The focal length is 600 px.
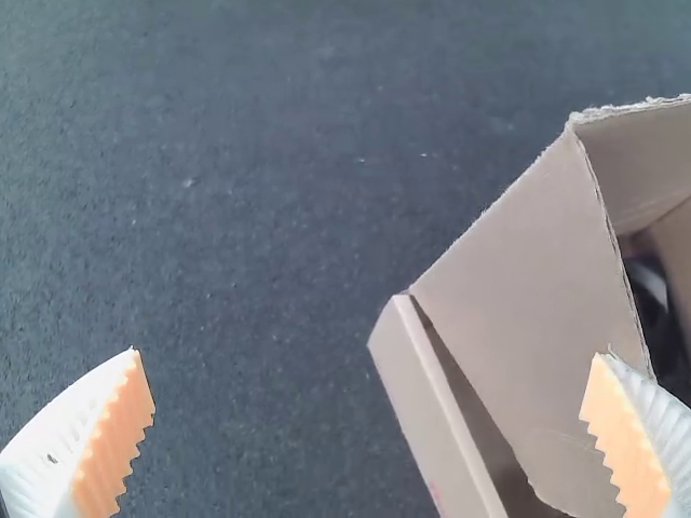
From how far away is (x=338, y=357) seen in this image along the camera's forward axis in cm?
28.7

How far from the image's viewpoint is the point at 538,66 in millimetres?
369

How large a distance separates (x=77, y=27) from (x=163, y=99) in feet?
0.356

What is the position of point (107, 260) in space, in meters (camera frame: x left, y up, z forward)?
(0.140, 0.005, 0.286)

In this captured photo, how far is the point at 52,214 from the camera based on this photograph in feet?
0.948

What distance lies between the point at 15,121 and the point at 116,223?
0.383 feet

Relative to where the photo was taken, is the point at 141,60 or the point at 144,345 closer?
the point at 144,345

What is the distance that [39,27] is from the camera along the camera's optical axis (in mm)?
331

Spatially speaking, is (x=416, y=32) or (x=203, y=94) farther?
(x=416, y=32)

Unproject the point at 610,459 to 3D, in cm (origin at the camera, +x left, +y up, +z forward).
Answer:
(-5.0, -4.0, 11.0)

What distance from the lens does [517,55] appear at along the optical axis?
0.369m

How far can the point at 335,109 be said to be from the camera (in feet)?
1.094

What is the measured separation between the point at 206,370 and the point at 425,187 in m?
0.152

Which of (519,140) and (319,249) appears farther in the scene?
(519,140)

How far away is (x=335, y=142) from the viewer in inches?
12.83

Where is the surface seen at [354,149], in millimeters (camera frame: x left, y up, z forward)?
(10, 67, 326)

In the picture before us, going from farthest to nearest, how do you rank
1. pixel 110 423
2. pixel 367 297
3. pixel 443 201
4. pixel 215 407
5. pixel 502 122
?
pixel 502 122
pixel 443 201
pixel 367 297
pixel 215 407
pixel 110 423

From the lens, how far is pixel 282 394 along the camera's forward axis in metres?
0.277

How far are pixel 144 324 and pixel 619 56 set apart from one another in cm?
37.2

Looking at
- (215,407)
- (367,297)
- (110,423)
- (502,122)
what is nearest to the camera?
(110,423)

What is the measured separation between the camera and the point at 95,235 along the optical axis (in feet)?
0.947

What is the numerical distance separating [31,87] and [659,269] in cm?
40.9

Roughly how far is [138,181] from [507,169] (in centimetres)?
21.0
